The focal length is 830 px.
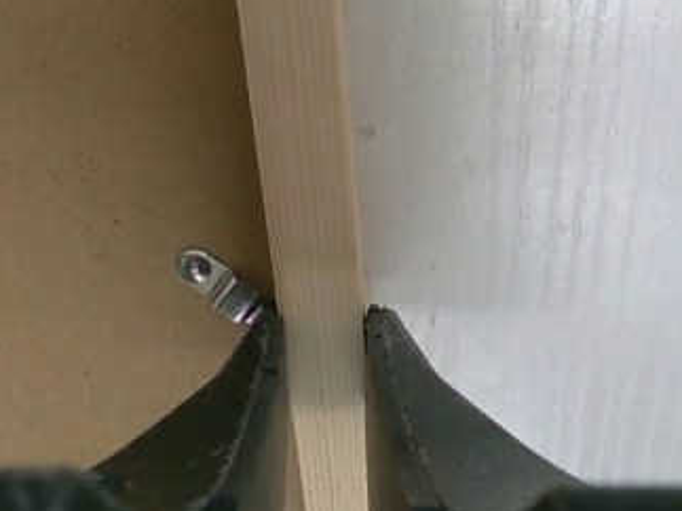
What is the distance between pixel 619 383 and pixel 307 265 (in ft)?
0.23

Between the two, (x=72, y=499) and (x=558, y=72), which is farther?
(x=558, y=72)

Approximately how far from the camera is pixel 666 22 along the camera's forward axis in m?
0.13

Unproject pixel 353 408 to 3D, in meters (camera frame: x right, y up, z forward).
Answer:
(0.002, -0.029, 0.157)

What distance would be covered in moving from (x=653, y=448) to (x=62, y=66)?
13.8cm

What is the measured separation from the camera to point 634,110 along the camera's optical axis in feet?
0.46

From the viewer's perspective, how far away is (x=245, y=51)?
132 mm

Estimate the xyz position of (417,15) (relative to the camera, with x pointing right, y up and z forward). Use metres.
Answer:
(0.013, 0.040, 0.135)

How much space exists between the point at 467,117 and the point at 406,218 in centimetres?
2.2

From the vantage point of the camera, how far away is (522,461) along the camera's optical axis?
0.08 m

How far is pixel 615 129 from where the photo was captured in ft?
0.47

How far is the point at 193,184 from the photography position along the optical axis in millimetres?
147

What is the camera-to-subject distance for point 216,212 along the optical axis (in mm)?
149

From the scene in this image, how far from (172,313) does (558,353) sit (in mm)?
76

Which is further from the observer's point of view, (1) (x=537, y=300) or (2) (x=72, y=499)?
(1) (x=537, y=300)

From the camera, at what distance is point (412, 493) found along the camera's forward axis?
7.1 cm

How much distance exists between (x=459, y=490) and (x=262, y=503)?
2.2cm

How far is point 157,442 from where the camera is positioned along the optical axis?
3.43 inches

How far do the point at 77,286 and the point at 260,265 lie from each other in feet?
0.12

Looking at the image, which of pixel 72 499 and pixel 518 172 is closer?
pixel 72 499

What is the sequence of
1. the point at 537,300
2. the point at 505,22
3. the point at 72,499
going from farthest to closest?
the point at 537,300 > the point at 505,22 > the point at 72,499

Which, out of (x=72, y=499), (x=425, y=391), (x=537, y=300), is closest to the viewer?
(x=72, y=499)

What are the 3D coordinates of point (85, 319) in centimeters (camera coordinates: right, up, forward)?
(-4.9, -1.2, 15.8)
